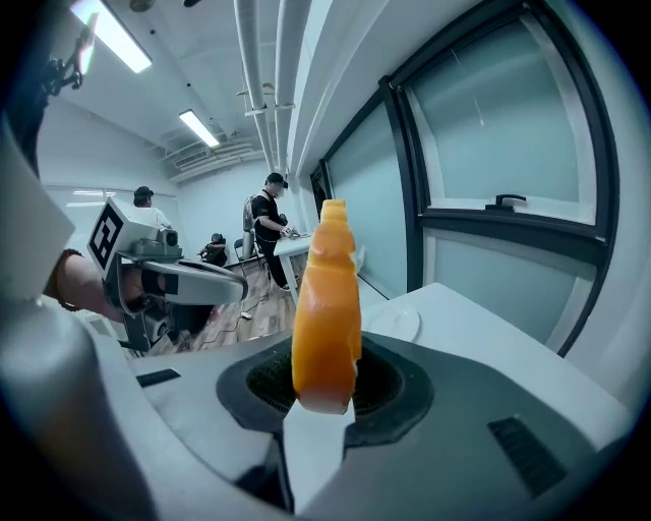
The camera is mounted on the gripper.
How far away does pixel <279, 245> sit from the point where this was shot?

4.9 ft

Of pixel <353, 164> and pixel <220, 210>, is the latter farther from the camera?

Yes

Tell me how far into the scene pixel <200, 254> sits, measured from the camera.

9.9 ft

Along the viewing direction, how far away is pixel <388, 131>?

2.7 ft

